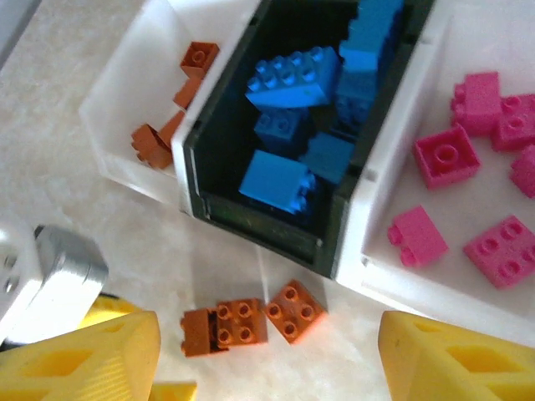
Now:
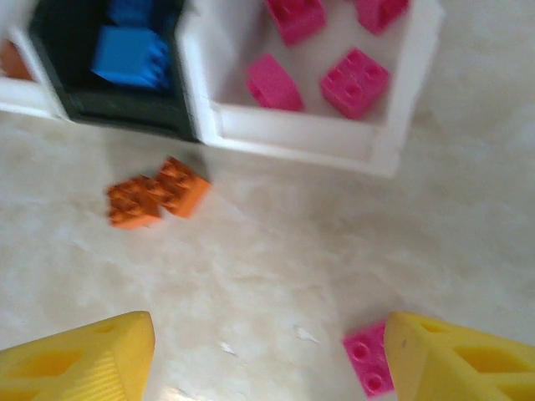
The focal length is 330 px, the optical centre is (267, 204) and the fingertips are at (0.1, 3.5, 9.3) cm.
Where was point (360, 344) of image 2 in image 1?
out of view
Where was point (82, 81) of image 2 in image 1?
[216, 186]
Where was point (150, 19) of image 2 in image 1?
[292, 139]
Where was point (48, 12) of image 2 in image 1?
[205, 129]
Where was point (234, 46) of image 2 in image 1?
[386, 195]
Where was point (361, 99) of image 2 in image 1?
[520, 278]
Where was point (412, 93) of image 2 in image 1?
out of view
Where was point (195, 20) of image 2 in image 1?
[370, 185]
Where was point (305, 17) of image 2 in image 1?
[458, 172]
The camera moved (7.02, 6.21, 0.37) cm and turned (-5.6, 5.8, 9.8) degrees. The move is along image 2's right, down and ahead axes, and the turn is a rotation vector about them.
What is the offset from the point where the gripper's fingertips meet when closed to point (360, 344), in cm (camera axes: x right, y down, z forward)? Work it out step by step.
Same point in image 1: out of view, so can't triangulate
Depth ≈ 17.0 cm
Right of the camera = (x - centre x) × depth / focal length = (360 - 267) × 17.0 / 330 = 4.8 cm
Down from the camera = (y - centre y) × depth / focal length = (344 - 204) × 17.0 / 330 = 7.2 cm
Offset = (right, down, depth) - fingertips = (4.8, 7.2, 17.0) - (0.1, 3.5, 9.3) = (4.7, 3.7, 7.7) cm
Is that point where the fingertips would close? no
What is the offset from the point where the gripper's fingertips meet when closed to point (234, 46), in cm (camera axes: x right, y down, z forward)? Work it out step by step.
Same point in image 1: (386, 195)
Lens distortion: small
Corrected for the turn = (386, 195) rotated by (5.6, -5.8, -9.8) degrees = (345, 146)
Shift in x = 345 - 234 = 111 px
Pixels from centre = 345 - 267 = 78 px
Depth = (focal length × move right - pixels from centre × move ahead) / shift = (330 × 7.02 - 78 × 0.37) / 111 = (2316.6 - 28.86) / 111 = 2287.74 / 111 = 20.6 cm
Right of the camera = (x - centre x) × depth / focal length = (234 - 267) × 20.6 / 330 = -2.1 cm
Down from the camera = (y - centre y) × depth / focal length = (46 - 204) × 20.6 / 330 = -9.9 cm
Offset = (right, down, depth) - fingertips = (-2.1, -9.9, 20.6) - (0.1, 3.5, 9.3) = (-2.2, -13.4, 11.3) cm
Is that point where the fingertips would close? no
